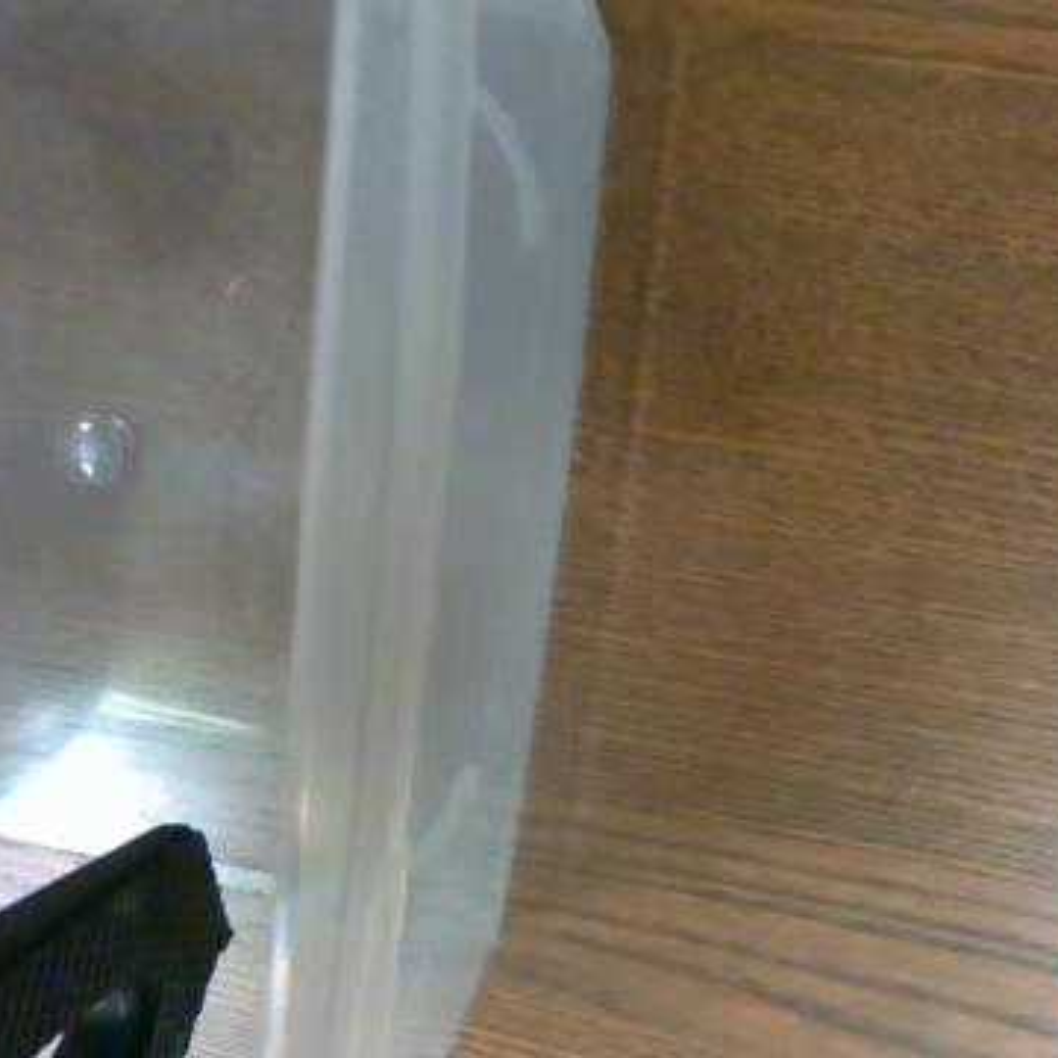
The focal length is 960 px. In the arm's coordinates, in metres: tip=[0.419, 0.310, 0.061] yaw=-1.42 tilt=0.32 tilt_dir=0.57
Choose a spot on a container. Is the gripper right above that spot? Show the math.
Container: at (163, 245)
Where the gripper would land: (724, 672)
Error right in the picture ≈ -0.101 m
Error up in the picture ≈ 0.073 m
Picture right, in the arm's axes = (cos(yaw), sin(yaw)) = (cos(-1.42), sin(-1.42)) = (0.150, -0.989)
Picture up, in the arm's axes = (-sin(yaw), cos(yaw)) = (0.989, 0.150)
Move = error right × picture right + error up × picture up = -0.101 × (0.150, -0.989) + 0.073 × (0.989, 0.150) = (0.057, 0.111) m
Target = tip + move = (0.419, 0.310) + (0.057, 0.111) = (0.476, 0.421) m
Length of the move = √(0.057² + 0.111²) = 0.125 m
Lined up (within 0.02 m)? 0.125 ≥ 0.02, so no
